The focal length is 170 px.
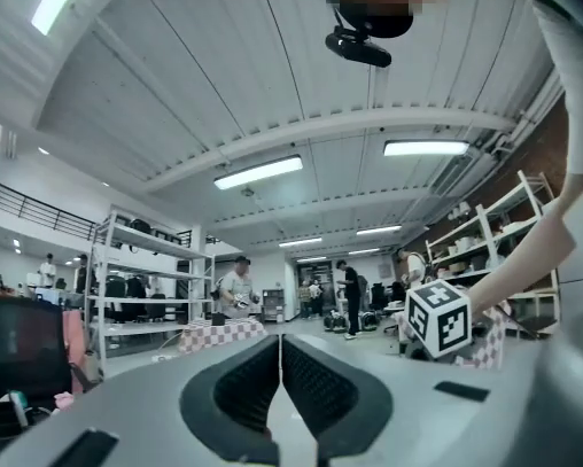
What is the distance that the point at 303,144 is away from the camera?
216.7 centimetres

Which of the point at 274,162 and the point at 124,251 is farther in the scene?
the point at 124,251

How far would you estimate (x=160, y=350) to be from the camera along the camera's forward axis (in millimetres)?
1832

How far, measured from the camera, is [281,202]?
3571mm

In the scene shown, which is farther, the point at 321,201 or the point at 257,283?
the point at 257,283

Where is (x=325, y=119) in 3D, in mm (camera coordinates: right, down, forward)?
(389, -1270, 1759)

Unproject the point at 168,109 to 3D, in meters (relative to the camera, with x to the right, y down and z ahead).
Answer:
(-1.260, -1.346, 1.367)

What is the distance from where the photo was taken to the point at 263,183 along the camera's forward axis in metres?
2.880

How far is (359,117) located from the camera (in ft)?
5.500

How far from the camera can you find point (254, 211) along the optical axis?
3.823 metres

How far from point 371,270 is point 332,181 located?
408.4cm

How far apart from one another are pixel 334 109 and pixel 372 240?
4516 millimetres

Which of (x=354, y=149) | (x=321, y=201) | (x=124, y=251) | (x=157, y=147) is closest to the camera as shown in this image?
(x=157, y=147)

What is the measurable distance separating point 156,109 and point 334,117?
6.288 feet

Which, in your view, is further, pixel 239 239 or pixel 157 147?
pixel 239 239

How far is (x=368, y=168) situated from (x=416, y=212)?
2609mm

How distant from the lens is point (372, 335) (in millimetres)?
3128

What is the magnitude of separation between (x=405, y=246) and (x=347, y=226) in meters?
2.395

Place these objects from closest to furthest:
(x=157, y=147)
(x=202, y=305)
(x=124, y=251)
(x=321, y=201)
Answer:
(x=157, y=147) → (x=202, y=305) → (x=321, y=201) → (x=124, y=251)

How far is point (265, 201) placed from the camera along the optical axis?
3.451 m

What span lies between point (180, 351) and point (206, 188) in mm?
2500

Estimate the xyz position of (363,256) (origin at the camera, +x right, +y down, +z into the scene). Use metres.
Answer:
(2.555, 0.788, 5.910)

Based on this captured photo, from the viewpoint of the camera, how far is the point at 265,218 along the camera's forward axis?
385.5 centimetres
